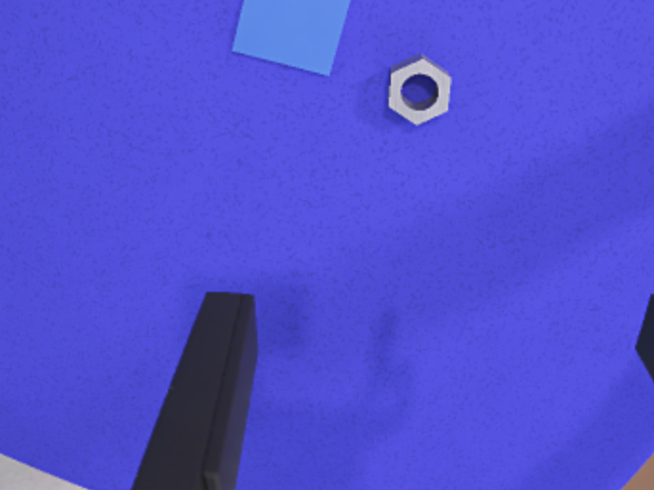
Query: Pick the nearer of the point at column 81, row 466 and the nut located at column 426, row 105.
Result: nut located at column 426, row 105
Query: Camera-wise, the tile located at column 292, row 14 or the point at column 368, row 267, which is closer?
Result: tile located at column 292, row 14
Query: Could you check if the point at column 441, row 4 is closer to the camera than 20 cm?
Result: No
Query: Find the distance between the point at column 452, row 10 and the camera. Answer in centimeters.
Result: 33.0
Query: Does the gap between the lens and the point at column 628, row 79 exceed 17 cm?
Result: Yes
